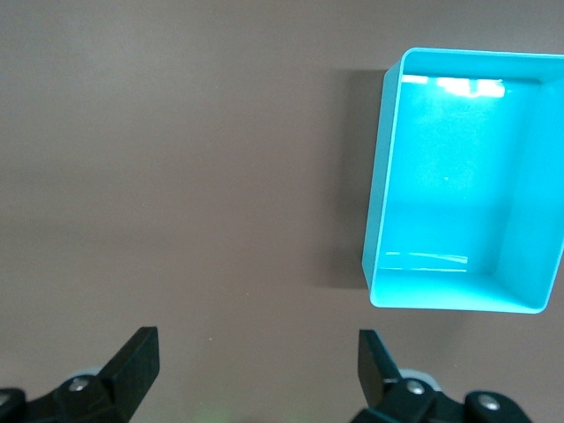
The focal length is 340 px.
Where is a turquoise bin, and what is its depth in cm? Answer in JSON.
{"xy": [464, 225], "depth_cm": 52.2}
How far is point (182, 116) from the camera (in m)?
0.486
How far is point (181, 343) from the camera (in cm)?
58.9
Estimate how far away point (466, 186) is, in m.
0.505
